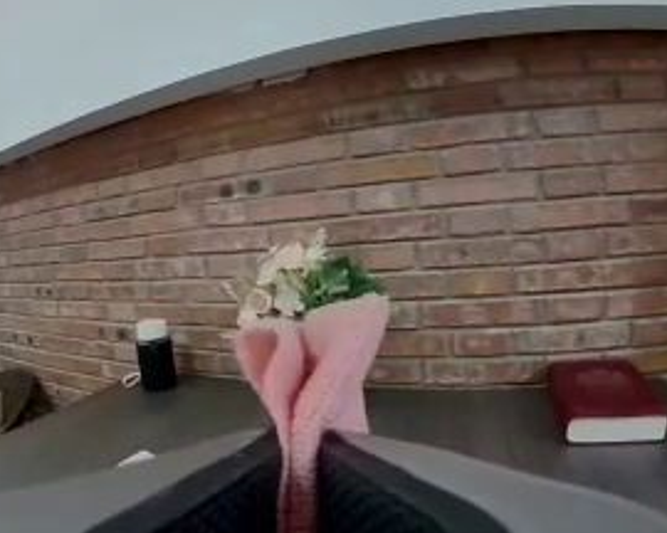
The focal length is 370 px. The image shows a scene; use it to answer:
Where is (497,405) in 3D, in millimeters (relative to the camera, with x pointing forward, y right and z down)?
(636, 299, 254)

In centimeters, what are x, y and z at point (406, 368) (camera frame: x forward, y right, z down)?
(76.3, 15.3, 21.4)

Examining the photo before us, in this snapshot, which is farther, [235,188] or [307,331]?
[235,188]

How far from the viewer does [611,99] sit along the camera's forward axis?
601mm

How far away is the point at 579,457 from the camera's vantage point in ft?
1.47

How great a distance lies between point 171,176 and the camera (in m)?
0.87

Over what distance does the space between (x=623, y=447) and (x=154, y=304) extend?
1023 mm

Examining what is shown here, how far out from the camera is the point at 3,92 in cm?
85.4

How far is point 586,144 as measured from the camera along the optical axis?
0.63 m

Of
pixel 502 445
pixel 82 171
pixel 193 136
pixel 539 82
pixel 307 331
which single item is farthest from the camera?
pixel 82 171

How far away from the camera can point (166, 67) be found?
68.4 centimetres

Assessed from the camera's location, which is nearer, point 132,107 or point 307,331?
point 307,331

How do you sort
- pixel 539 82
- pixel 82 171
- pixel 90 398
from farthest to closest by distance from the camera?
1. pixel 82 171
2. pixel 90 398
3. pixel 539 82

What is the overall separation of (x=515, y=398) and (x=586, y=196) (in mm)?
403

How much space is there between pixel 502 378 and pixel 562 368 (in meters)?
0.12

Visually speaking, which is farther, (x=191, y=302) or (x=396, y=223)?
(x=191, y=302)

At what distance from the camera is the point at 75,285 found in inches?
39.45

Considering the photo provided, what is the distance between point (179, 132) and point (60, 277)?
25.44 inches

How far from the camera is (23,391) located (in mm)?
993

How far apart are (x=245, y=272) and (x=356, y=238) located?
270 millimetres

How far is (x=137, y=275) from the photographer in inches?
36.45

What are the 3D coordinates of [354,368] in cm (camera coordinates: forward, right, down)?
(10.9, 0.6, 3.1)

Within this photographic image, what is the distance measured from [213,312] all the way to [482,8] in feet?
2.76
